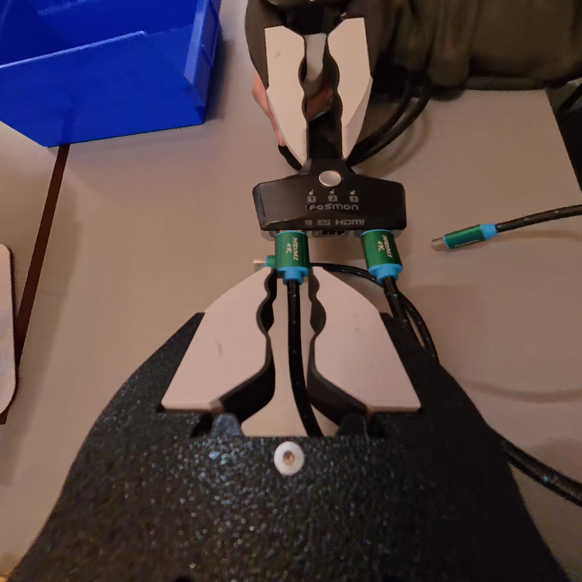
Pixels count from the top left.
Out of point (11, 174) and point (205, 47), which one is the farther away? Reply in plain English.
Point (11, 174) lies farther out.

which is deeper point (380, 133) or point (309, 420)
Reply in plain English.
Point (380, 133) is deeper.

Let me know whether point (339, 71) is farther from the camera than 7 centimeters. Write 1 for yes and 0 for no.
1

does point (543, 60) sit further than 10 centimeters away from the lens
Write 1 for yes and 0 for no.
1

